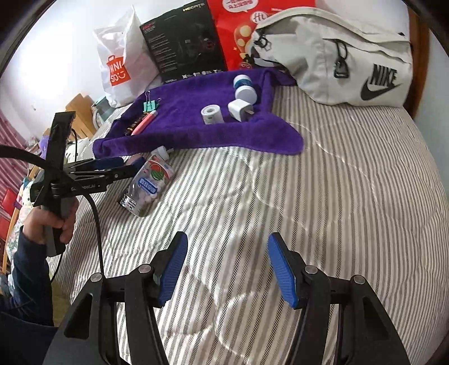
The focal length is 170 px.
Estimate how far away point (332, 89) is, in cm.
20.6
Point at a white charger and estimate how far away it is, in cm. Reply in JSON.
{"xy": [240, 109], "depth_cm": 22.9}
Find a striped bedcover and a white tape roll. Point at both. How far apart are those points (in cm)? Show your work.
Striped bedcover: pixel (361, 203), depth ≈ 14.9 cm
White tape roll: pixel (211, 113), depth ≈ 23.2 cm
Offset across the image ≈ 21.3 cm
Depth offset = 23.2 - 14.9 = 8.3 cm
Total distance = √(offset across the image² + depth offset²) = √(21.3² + 8.3²) = 22.9 cm
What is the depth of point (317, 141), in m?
0.21
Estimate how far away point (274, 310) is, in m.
0.12
